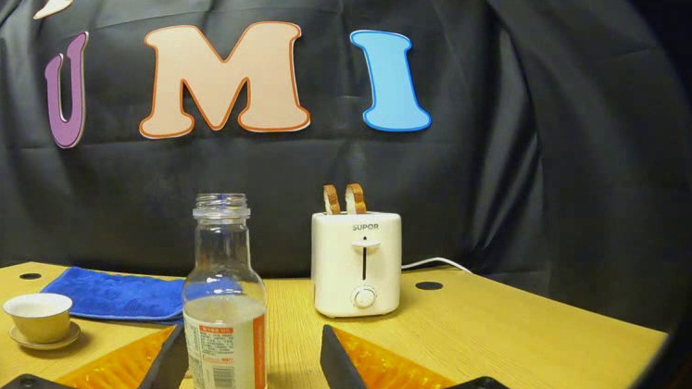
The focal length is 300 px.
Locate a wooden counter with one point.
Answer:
[505,343]

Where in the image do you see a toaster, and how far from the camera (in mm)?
[357,264], 408 mm

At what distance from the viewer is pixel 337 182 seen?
64.1 centimetres

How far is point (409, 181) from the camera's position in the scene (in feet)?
2.209

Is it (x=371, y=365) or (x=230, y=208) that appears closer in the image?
(x=371, y=365)

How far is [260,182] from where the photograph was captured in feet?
1.969

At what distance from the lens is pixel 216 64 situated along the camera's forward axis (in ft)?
1.834

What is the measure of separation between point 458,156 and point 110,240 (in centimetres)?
87.2

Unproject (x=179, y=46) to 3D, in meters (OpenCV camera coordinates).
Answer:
(-0.361, -0.406, 0.532)

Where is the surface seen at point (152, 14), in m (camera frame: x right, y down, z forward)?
(-0.470, -0.573, 0.530)

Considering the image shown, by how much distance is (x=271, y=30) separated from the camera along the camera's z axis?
0.599m

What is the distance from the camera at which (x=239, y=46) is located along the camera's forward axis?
57.6cm

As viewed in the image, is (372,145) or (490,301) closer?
(490,301)

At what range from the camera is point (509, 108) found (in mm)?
720

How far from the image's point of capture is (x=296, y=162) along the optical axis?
616 mm

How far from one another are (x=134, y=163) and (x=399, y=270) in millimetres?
593

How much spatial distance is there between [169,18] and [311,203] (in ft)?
2.176

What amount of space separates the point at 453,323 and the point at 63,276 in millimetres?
690

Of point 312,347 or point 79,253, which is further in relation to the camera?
point 79,253
